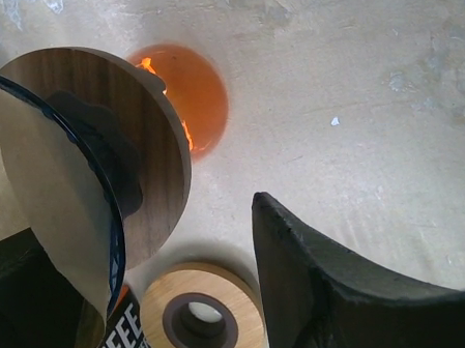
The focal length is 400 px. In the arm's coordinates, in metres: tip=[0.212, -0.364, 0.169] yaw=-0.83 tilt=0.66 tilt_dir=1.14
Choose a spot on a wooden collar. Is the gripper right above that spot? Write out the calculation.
Wooden collar: at (152, 143)
Going straight down, the gripper lands at: (181, 196)
Gap right in the picture ~ -0.011 m
Gap up in the picture ~ 0.021 m
Picture right, in the arm's axes = (cos(yaw), sin(yaw)) = (cos(-0.83), sin(-0.83)) = (0.675, -0.738)
Picture up, in the arm's axes = (-sin(yaw), cos(yaw)) = (0.738, 0.675)
Move = gap right * picture right + gap up * picture up = -0.011 * (0.675, -0.738) + 0.021 * (0.738, 0.675) = (0.008, 0.022) m
Target = tip + move = (0.212, -0.364) + (0.008, 0.022) = (0.220, -0.342) m
Length of the move = sqrt(0.008**2 + 0.022**2) = 0.023 m
Lined up (within 0.02 m)? 0.023 >= 0.02, so no
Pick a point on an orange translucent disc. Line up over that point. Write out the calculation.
Orange translucent disc: at (198, 95)
Going straight down, the gripper lands at: (181, 196)
Gap right in the picture ~ -0.033 m (measured in the arm's xy plane; from this camera angle, the point appears right of the landing spot)
Gap up in the picture ~ 0.020 m
Picture right, in the arm's axes = (cos(yaw), sin(yaw)) = (cos(-0.83), sin(-0.83)) = (0.675, -0.738)
Picture up, in the arm's axes = (-sin(yaw), cos(yaw)) = (0.738, 0.675)
Move = gap right * picture right + gap up * picture up = -0.033 * (0.675, -0.738) + 0.020 * (0.738, 0.675) = (-0.008, 0.038) m
Target = tip + move = (0.212, -0.364) + (-0.008, 0.038) = (0.204, -0.326) m
Length of the move = sqrt((-0.008)**2 + 0.038**2) = 0.039 m
Lined up before the move (within 0.02 m)? 0.039 >= 0.02, so no
